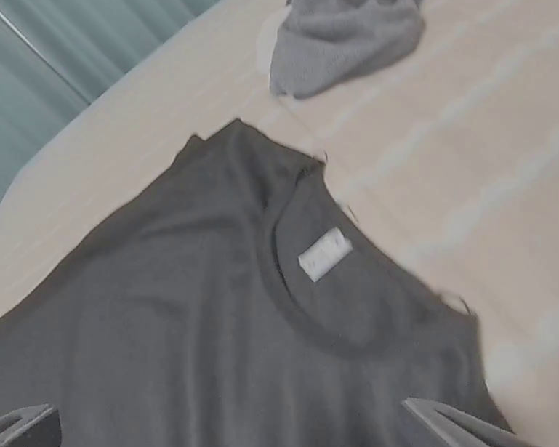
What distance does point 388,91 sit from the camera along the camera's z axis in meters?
0.312

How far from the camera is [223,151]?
362mm

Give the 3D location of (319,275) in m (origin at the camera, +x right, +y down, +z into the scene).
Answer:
(0.025, 0.032, 0.233)

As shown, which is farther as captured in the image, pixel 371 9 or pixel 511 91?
pixel 371 9

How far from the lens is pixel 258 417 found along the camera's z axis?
7.40 inches

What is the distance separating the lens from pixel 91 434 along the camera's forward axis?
0.770 ft

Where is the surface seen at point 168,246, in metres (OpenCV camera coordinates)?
(-0.100, 0.021, 0.330)

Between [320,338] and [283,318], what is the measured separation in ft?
0.096

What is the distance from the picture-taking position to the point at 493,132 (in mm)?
229

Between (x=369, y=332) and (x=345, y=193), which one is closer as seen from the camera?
(x=369, y=332)

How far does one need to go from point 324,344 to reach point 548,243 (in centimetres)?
12.6

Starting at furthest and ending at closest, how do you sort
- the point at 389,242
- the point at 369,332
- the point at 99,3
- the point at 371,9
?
1. the point at 99,3
2. the point at 371,9
3. the point at 389,242
4. the point at 369,332

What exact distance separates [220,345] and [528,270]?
0.593ft

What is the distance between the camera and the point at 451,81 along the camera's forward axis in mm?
279

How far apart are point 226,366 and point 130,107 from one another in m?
0.716

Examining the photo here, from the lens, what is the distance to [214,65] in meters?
0.620

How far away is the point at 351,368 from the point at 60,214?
583 millimetres

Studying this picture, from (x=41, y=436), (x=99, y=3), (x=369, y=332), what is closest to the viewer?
(x=41, y=436)

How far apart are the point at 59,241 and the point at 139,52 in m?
1.231

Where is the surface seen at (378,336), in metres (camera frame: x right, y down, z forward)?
(0.050, 0.056, 0.184)

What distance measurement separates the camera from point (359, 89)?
1.100ft

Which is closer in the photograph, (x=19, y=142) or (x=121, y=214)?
(x=121, y=214)

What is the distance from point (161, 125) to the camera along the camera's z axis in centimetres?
56.3
